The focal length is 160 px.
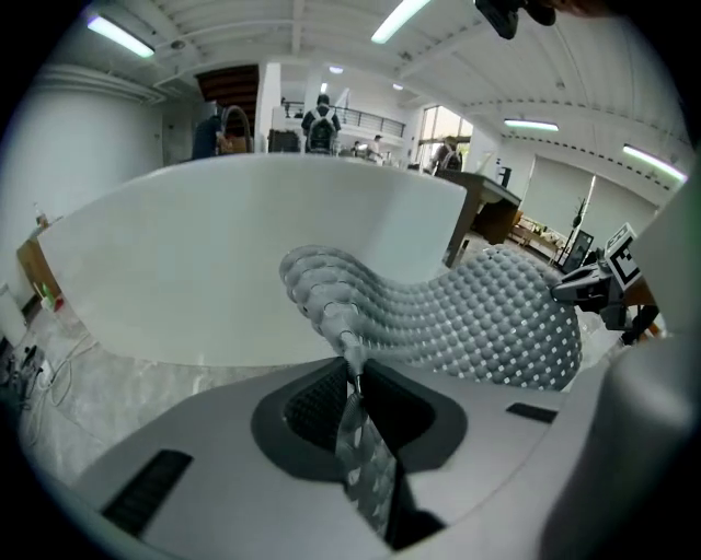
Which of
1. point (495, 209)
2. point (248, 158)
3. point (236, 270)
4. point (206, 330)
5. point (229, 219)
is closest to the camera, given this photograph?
point (248, 158)

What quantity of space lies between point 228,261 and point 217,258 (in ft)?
0.074

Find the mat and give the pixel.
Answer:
(482, 318)

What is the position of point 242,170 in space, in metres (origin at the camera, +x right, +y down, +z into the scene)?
(-0.169, -0.166, 0.198)

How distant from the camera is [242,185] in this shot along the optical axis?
0.211 metres

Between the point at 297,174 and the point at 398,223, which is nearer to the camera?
the point at 297,174

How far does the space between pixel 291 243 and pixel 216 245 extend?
142 mm

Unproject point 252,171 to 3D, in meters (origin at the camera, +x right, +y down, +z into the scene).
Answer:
(-0.154, -0.165, 0.204)

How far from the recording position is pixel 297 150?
239.3 centimetres

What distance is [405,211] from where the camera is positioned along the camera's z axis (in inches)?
12.14

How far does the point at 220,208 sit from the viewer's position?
218 millimetres

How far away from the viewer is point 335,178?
0.245m

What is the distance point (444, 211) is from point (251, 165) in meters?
0.383

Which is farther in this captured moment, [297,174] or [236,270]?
[236,270]

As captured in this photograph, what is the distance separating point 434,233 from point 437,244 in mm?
36

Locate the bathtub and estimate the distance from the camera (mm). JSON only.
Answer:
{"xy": [220, 272], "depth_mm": 277}

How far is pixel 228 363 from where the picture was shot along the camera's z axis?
432 mm

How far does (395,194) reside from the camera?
0.284 m

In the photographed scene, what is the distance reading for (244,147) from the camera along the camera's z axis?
78.96 inches
